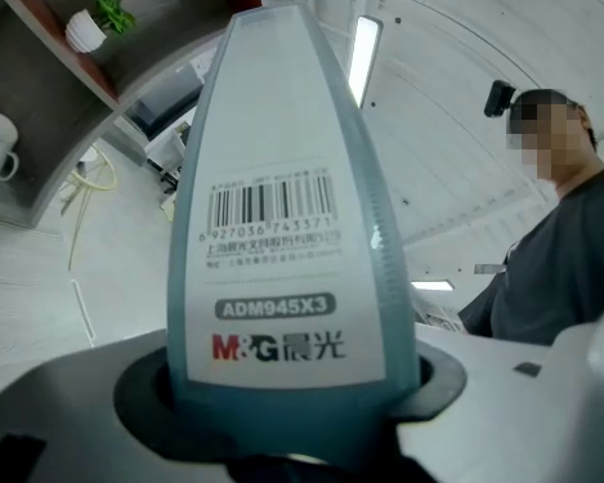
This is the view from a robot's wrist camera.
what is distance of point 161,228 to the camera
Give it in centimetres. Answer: Approximately 219.1 centimetres.
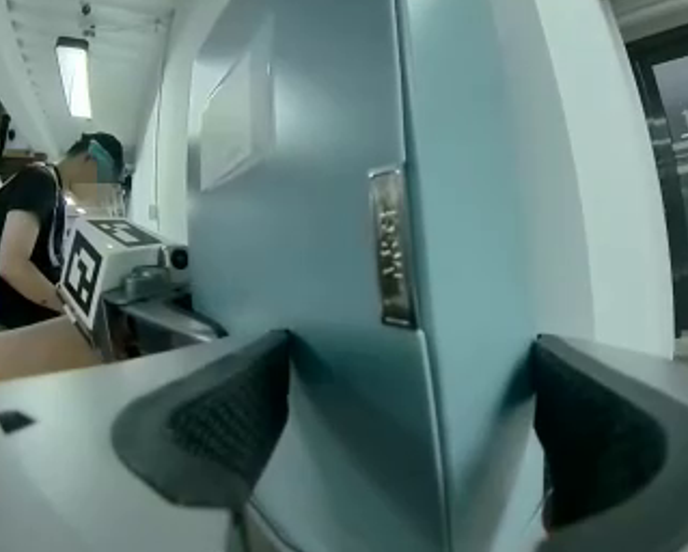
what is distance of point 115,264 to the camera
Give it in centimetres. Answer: Approximately 25.2 centimetres.
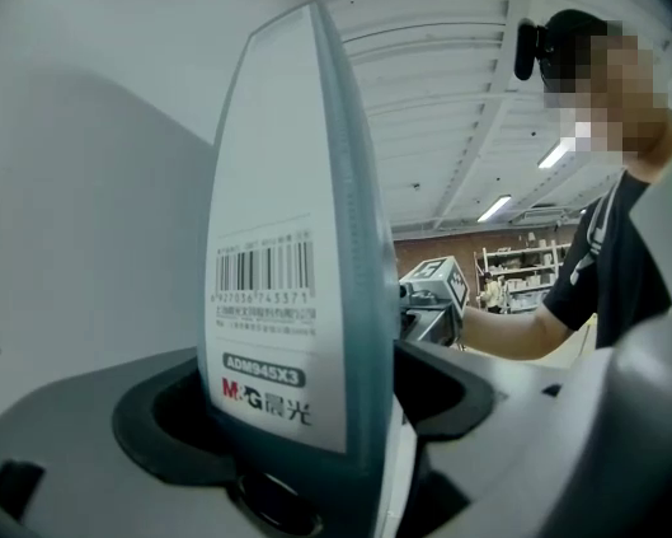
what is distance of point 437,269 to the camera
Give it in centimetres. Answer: Approximately 27.3 centimetres.
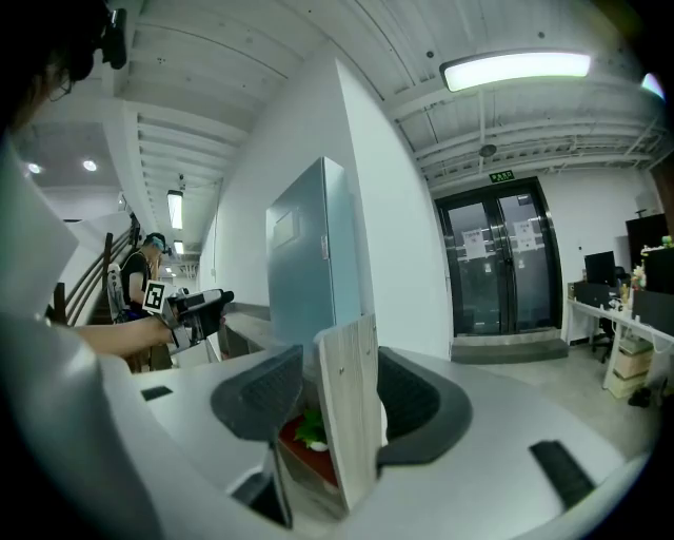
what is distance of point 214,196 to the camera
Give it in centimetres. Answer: Approximately 210.2 centimetres.
